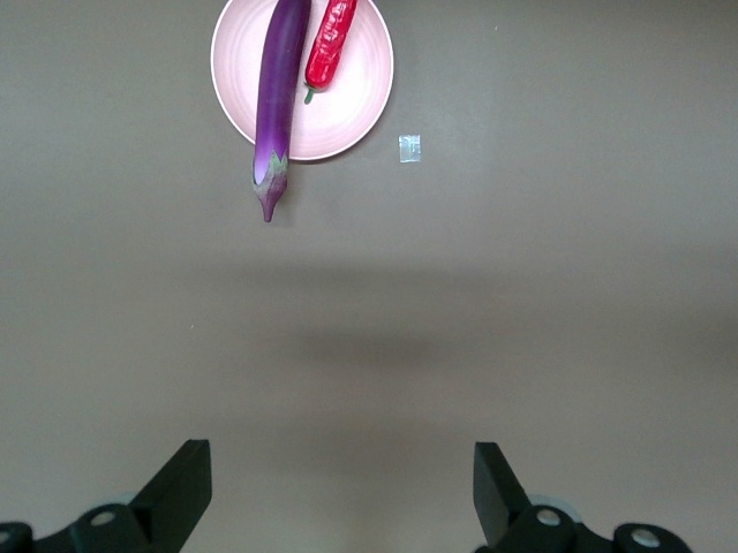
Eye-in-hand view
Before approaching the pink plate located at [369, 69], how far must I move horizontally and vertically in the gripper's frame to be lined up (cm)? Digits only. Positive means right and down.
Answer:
0.6, -26.9
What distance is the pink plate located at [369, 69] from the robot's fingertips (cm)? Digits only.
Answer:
44.8
